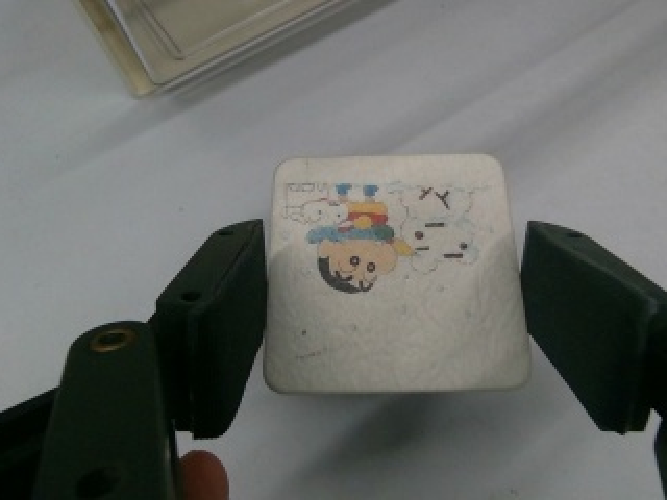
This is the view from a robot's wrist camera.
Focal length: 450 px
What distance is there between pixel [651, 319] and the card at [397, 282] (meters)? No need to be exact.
roughly 0.04m
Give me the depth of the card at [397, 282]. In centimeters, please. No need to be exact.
The card at [397, 282] sits about 9cm away.
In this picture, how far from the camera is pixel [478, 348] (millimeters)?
The depth is 87mm.
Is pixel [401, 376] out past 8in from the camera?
no
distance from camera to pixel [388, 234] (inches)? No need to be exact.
Looks like 4in.
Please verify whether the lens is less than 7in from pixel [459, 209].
yes
